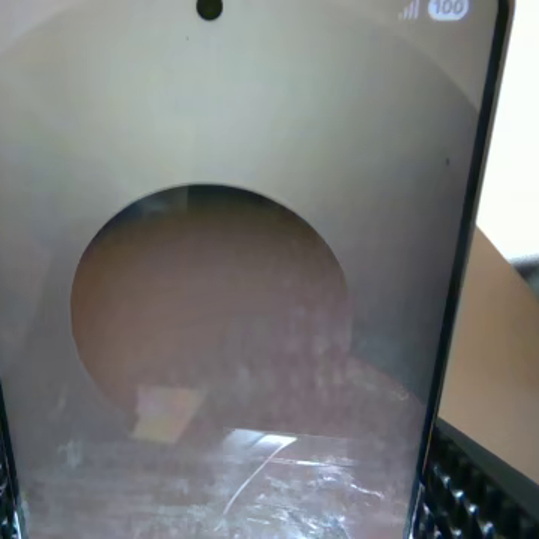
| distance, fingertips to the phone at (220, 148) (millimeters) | 57 |
